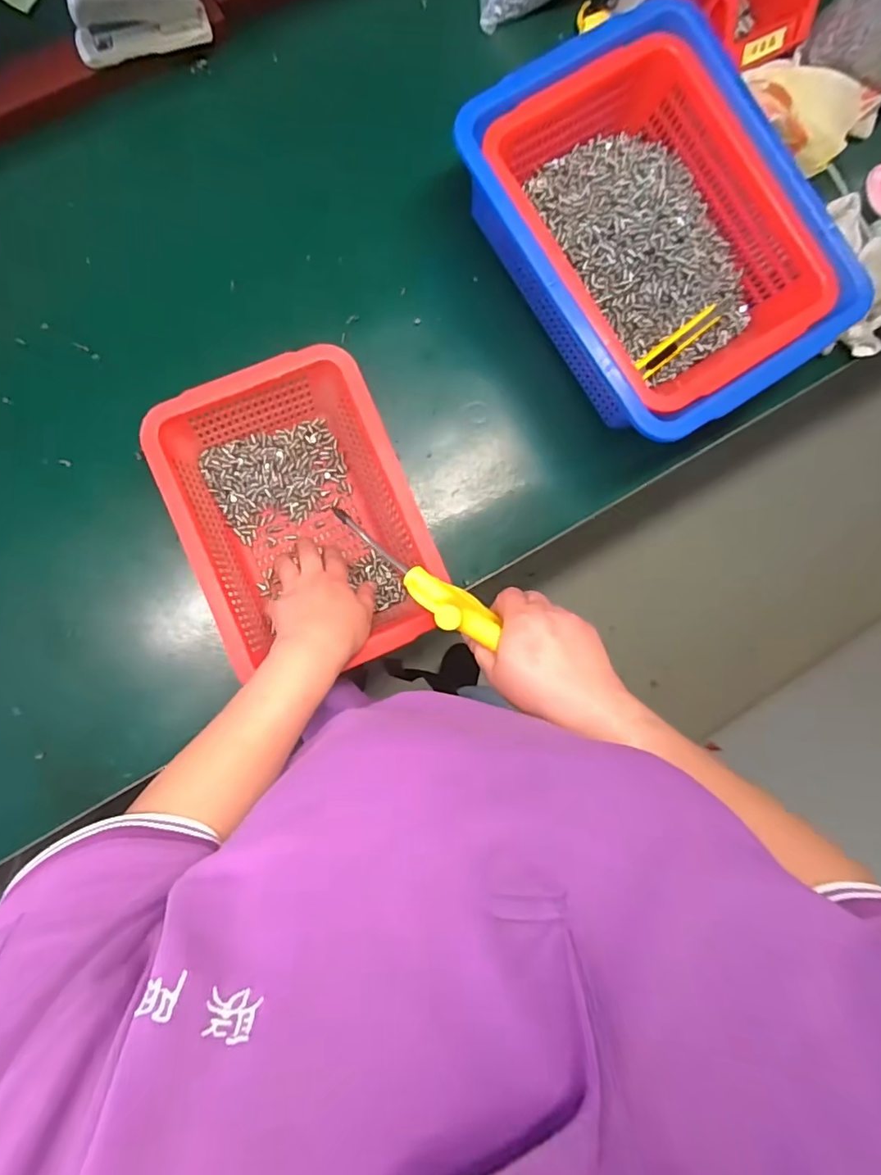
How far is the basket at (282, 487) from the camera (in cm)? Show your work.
Edge pixels: (239, 369), (361, 664)
True size: about 29.6 cm
Size in the image = sqrt((361 - 239)^2 + (664 - 369)^2) = 319 px
Focal length: about 550 px
Depth = focal length * true size / size in the image = 550 * 29.6 / 319 = 51.0 cm
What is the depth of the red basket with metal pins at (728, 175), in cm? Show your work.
Edge pixels: (568, 74), (758, 364)
True size: about 32.3 cm
Size in the image = sqrt((758 - 568)^2 + (364 - 74)^2) = 347 px
Depth = focal length * true size / size in the image = 550 * 32.3 / 347 = 51.2 cm
